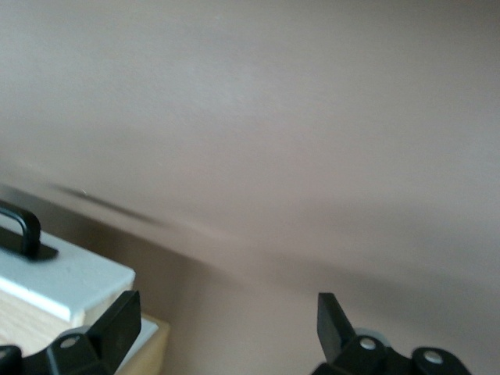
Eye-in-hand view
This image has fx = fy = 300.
Where do I need to move, side to side and up and down, to be pointing at the handle? Answer in a sentence.
For the TCP to aim directly at the handle, the required in-plane correction is 19.2 centimetres left and 2.0 centimetres up.
How far must the jaws travel forward to reach the level of the handle? Answer in a sentence.
The handle lies ahead of the gripper tips, along the gripper axis, by 11.2 centimetres.
